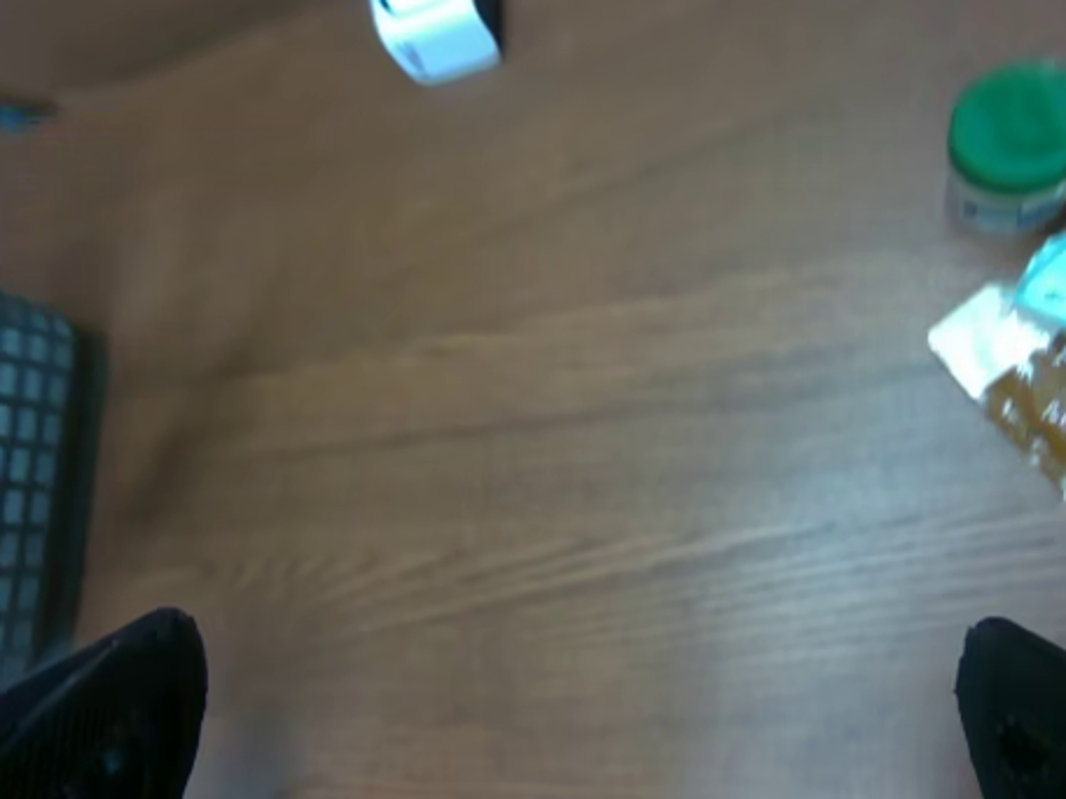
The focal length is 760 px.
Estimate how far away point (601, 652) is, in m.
0.492
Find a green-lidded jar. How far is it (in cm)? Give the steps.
Location: (1022, 110)
Opposite edges: (1021, 61), (1021, 232)
Span in pixels = 232 - 61 = 171 px
True span ≈ 9.0 cm
Depth = focal length × true span / span in pixels = 760 × 9.0 / 171 = 40.0 cm
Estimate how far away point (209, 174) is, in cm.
75.7
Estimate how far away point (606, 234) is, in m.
0.557
